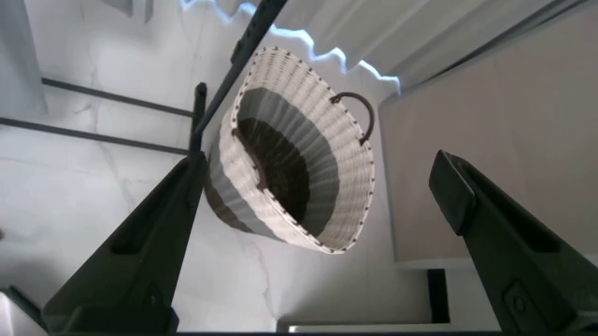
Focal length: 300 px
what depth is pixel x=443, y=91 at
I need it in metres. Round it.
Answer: Pixel x=443, y=91 sits about 1.31 metres away.
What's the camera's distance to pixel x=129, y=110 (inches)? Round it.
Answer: I'd estimate 38 inches.
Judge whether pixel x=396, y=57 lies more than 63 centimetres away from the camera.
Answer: yes
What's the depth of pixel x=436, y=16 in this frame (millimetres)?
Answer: 1257 millimetres.
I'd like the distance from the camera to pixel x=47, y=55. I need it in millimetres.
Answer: Maybe 899 millimetres.
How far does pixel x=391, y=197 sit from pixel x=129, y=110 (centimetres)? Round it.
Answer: About 113 centimetres apart.
